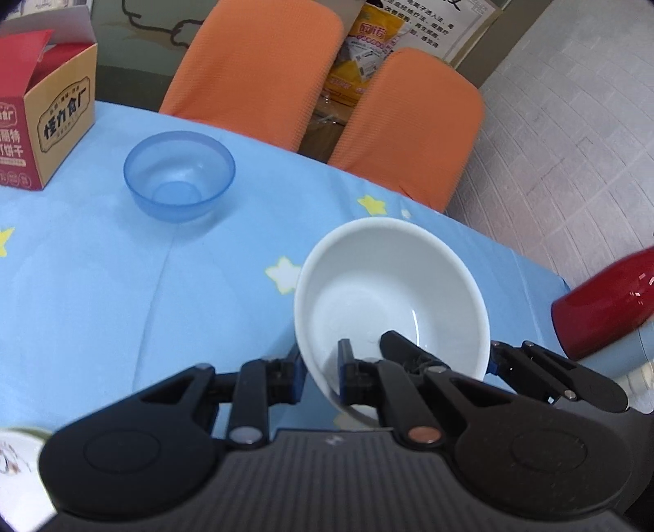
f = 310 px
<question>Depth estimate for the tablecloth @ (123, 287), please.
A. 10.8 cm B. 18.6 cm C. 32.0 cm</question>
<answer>B</answer>
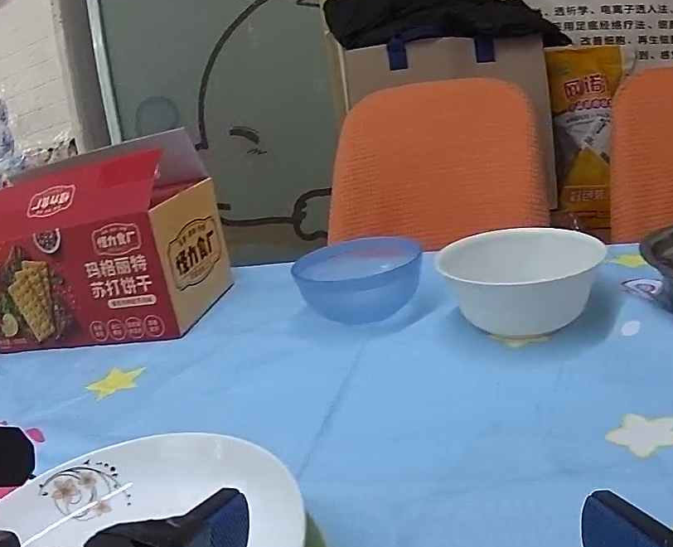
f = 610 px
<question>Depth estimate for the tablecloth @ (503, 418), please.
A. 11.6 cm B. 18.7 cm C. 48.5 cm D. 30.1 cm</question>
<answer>D</answer>
